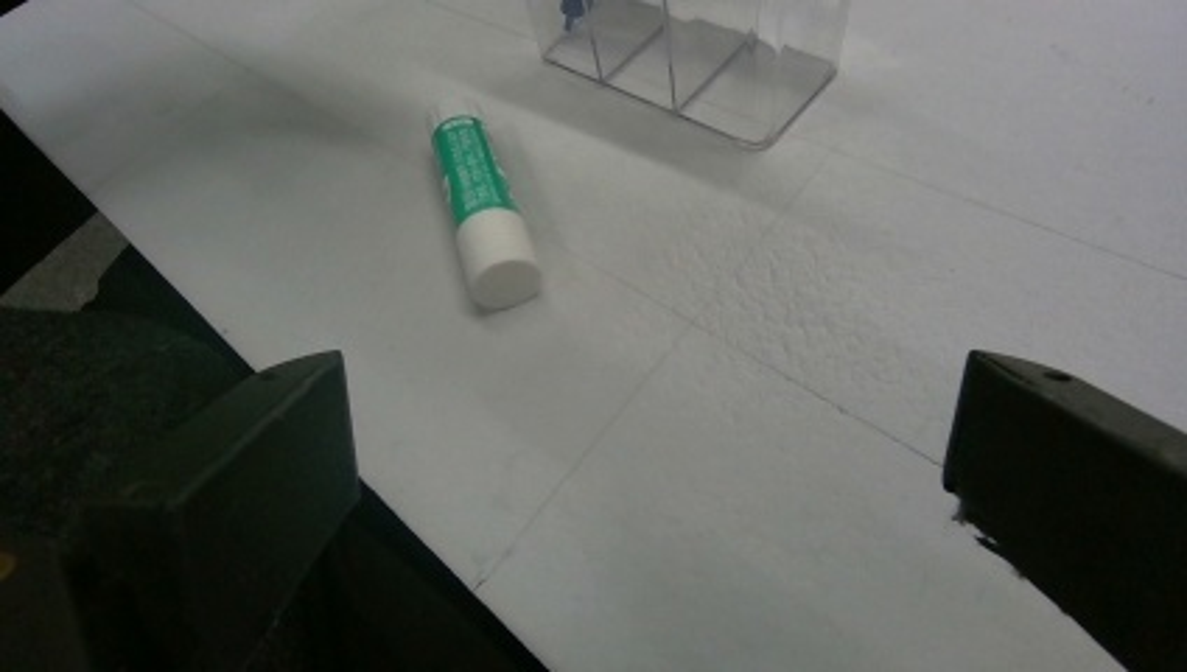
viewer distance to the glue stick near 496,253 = 8.1 in
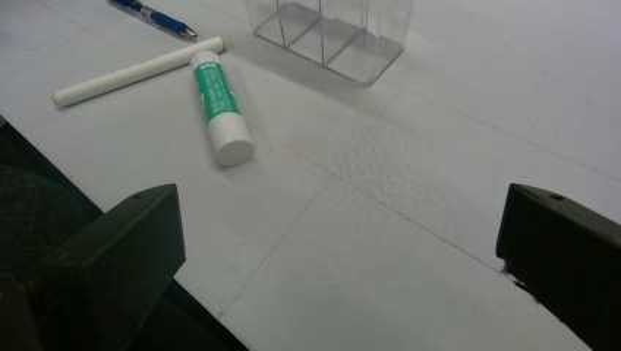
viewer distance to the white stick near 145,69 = 10.4 in
